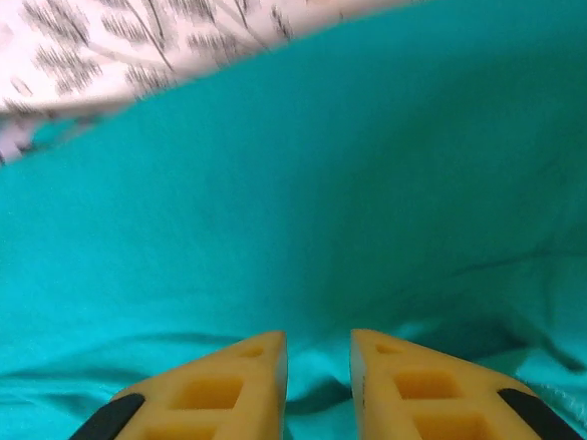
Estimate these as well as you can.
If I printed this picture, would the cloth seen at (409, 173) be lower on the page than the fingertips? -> No.
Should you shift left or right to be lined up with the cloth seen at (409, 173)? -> Right.
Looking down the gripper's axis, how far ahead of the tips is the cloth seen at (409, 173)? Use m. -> Approx. 0.037m.
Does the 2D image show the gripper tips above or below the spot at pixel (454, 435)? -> Above.
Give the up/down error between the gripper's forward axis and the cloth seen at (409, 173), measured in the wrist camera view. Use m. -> Up by 0.030m.
